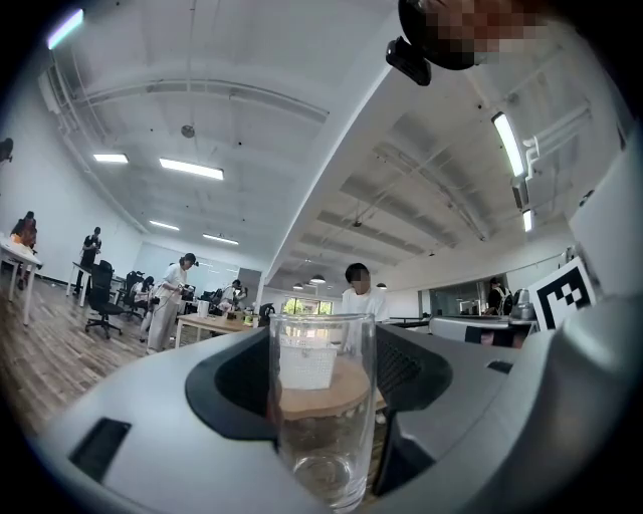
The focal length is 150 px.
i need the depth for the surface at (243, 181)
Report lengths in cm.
319.8 centimeters

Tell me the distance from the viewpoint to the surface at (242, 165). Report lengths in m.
2.753 meters

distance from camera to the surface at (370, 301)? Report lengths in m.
1.201 meters

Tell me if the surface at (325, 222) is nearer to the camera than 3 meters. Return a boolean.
false

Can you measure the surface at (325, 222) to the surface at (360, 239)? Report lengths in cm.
184.3 centimeters

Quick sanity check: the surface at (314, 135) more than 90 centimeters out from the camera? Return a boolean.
true

